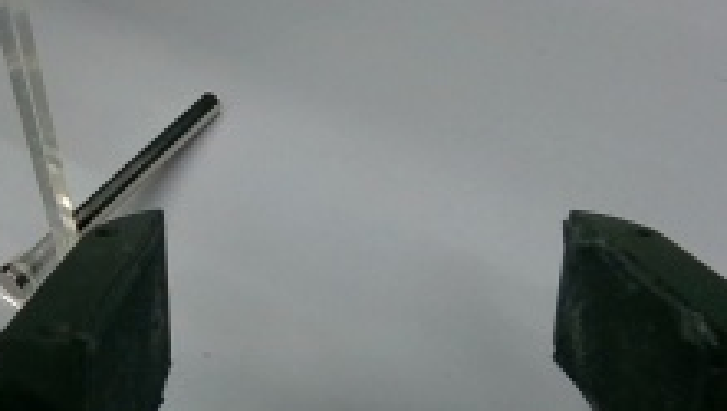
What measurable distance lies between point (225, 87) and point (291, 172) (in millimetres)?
35

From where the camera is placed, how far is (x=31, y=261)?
15.5 cm

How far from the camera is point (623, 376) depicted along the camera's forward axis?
87 millimetres

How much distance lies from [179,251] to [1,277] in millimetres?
40

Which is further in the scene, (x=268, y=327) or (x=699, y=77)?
(x=699, y=77)

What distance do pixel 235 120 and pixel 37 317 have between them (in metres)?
0.12

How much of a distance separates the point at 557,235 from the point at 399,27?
7.7 cm

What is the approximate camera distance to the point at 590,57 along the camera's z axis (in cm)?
19.7

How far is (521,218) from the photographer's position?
0.17m

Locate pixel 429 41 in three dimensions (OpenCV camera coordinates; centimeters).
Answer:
(1.8, -4.5, 20.0)

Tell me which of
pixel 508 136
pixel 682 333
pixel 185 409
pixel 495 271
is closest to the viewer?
pixel 682 333

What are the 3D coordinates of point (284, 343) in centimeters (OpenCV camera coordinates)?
(-1.6, 2.8, 14.6)

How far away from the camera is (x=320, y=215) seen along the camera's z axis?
6.51 inches

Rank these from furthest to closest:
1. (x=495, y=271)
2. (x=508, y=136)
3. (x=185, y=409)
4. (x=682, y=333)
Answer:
(x=508, y=136), (x=495, y=271), (x=185, y=409), (x=682, y=333)

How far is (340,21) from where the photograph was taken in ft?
0.67

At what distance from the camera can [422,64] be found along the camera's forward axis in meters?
0.20

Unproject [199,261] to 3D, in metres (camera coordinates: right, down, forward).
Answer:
(-0.037, 0.012, 0.157)

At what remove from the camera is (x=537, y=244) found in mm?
161

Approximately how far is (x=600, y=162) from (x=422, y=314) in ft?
0.20

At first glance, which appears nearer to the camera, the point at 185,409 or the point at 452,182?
the point at 185,409

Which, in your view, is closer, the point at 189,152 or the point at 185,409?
the point at 185,409

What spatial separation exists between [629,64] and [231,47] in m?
0.11

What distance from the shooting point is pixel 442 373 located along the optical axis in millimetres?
143
